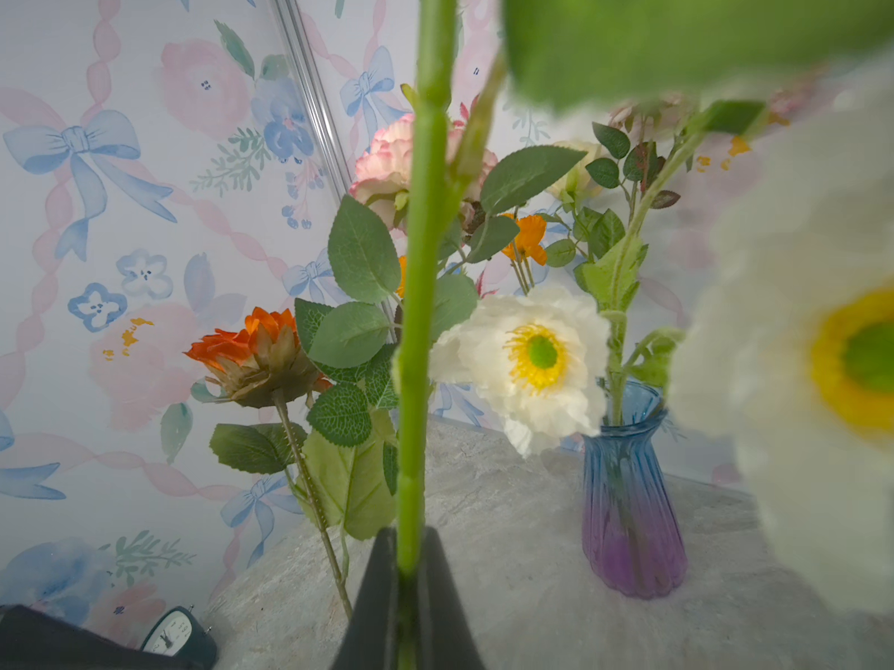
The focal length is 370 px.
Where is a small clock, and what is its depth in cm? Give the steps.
Position in the image: (176, 638)
Edge pixels: (153, 626), (214, 644)
Size in pixels = sqrt((214 - 153)**2 + (644 - 626)**2) = 64 px
True size ~ 8.9 cm
Depth = focal length * true size / size in pixels = 370 * 8.9 / 64 = 51.5 cm
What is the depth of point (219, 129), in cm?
63.5
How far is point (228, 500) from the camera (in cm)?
66.8
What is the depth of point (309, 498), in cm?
23.4
